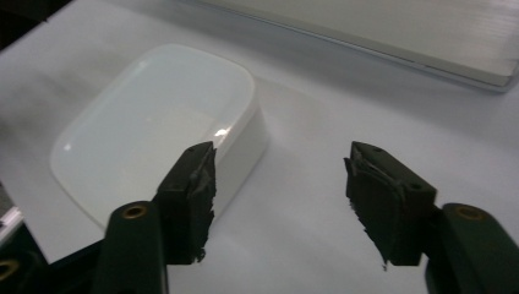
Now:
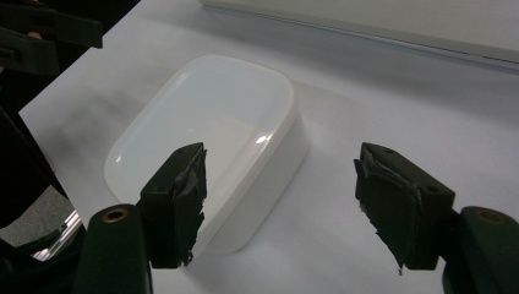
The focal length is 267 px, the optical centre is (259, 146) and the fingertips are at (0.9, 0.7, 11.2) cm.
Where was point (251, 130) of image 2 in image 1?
[210, 122]
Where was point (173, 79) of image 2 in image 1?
[131, 66]
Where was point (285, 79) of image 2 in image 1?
[247, 72]
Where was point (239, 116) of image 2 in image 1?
[199, 108]
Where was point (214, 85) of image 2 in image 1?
[175, 75]
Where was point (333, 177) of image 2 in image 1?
[292, 171]
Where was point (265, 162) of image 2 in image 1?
[223, 154]
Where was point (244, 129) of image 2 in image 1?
[203, 121]
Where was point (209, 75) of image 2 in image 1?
[170, 64]
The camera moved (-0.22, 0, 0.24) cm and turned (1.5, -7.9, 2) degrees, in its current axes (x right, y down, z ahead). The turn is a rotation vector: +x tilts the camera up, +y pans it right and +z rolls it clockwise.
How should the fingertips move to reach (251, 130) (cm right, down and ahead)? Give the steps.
Same point in image 1: (210, 122)
Lens distortion: small
With the camera's turn undone = (210, 122) rotated by (-1.5, 7.9, -2) degrees = (247, 130)
Parallax in x = 247 − 251 = -4 px, too small to triangulate
Depth ≈ 15.5 cm
Right of the camera = (x − centre x) × depth ÷ focal length = (251 − 259) × 15.5 ÷ 267 = -0.5 cm
Down from the camera = (y − centre y) × depth ÷ focal length = (130 − 146) × 15.5 ÷ 267 = -0.9 cm
Offset = (right, down, depth) − fingertips = (-0.5, -0.9, 15.5) − (0.9, 0.7, 11.2) = (-1.4, -1.6, 4.3) cm
If I closed now, would that point be between the fingertips? no
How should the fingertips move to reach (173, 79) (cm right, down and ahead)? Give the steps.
Same point in image 1: (131, 66)
Lens distortion: small
With the camera's turn undone = (131, 66) rotated by (-1.5, 7.9, -2) degrees = (172, 81)
Parallax in y = 81 − 79 = 2 px, too small to triangulate
Depth ≈ 20.8 cm
Right of the camera = (x − centre x) × depth ÷ focal length = (173 − 259) × 20.8 ÷ 267 = -6.7 cm
Down from the camera = (y − centre y) × depth ÷ focal length = (79 − 146) × 20.8 ÷ 267 = -5.2 cm
Offset = (right, down, depth) − fingertips = (-6.7, -5.2, 20.8) − (0.9, 0.7, 11.2) = (-7.6, -5.9, 9.6) cm
If I closed now, would that point be between the fingertips? no
